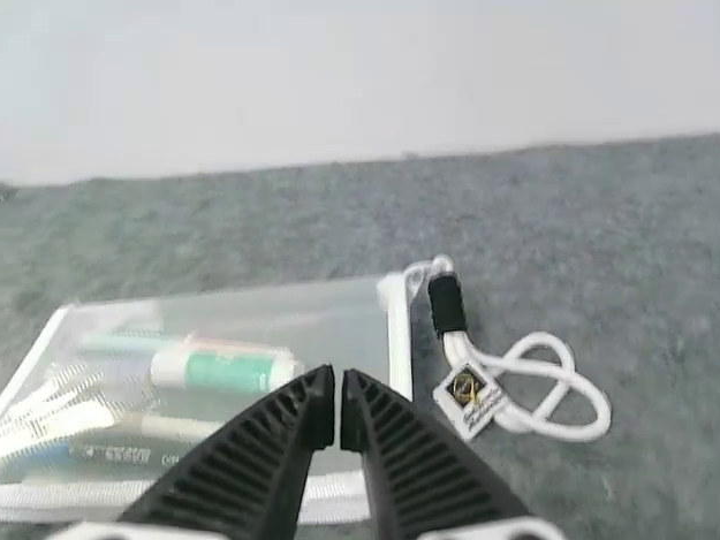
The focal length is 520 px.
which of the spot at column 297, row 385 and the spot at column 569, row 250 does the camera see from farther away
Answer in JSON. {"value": "spot at column 569, row 250"}
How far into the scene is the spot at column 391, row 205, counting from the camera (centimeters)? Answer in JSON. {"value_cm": 42.5}
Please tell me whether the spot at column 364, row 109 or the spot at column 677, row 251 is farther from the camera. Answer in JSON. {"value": "spot at column 364, row 109"}
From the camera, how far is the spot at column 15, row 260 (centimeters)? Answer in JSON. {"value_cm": 46.4}
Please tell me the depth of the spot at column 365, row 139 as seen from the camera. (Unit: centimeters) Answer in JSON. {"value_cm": 48.8}
